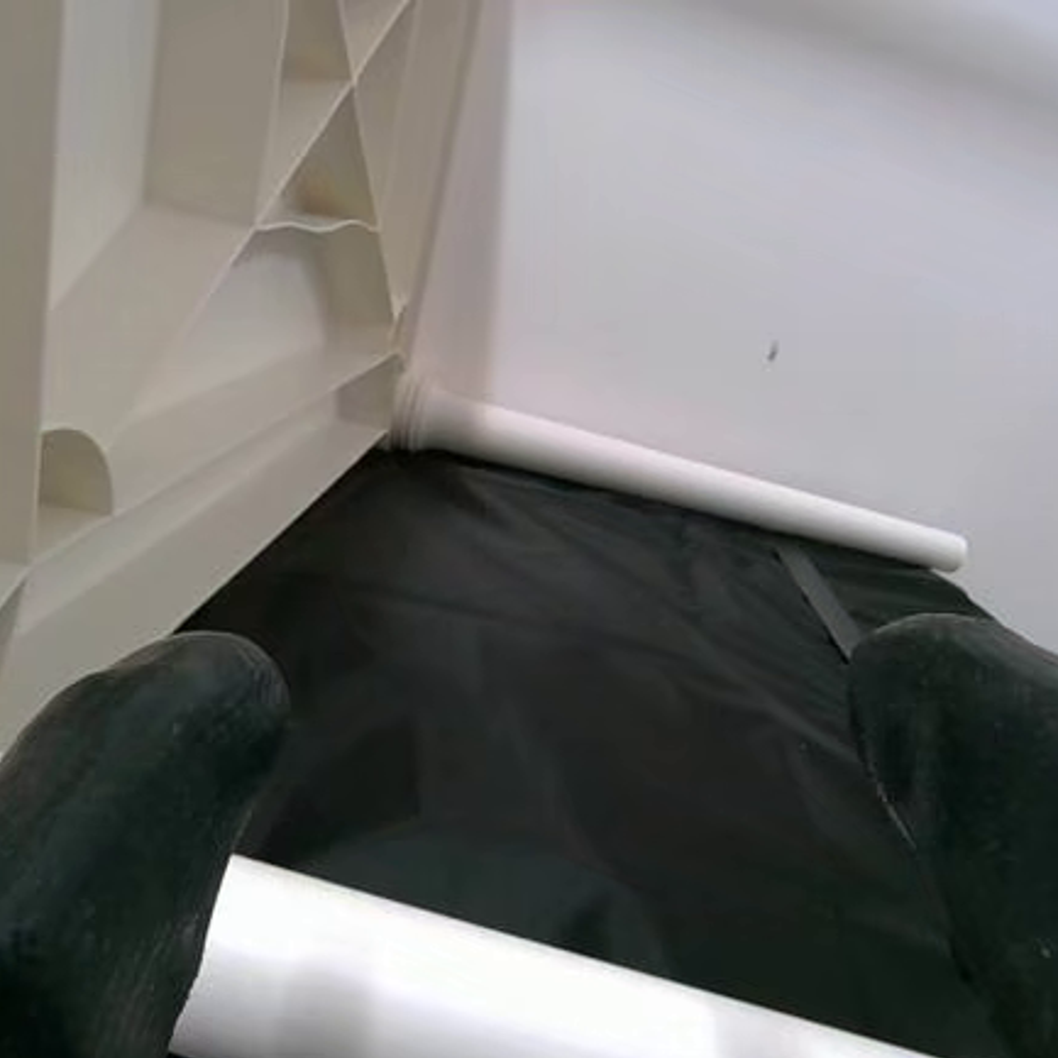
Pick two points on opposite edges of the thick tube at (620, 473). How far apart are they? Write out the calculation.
Actual size ≈ 36.0 cm
Edges: (396, 409), (950, 569)
Size in pixels = √((950 − 396)² + (569 − 409)²) = 577 px
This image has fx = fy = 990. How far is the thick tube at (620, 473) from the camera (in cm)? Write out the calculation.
Distance = focal length × actual size / size in pixels = 990 × 36.0 / 577 = 61.8 cm
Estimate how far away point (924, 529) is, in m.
0.620
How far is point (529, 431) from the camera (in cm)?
61.5
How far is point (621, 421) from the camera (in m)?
0.621
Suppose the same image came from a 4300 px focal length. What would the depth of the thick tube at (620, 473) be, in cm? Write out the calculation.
Distance = focal length × actual size / size in pixels = 4300 × 36.0 / 577 = 268.3 cm
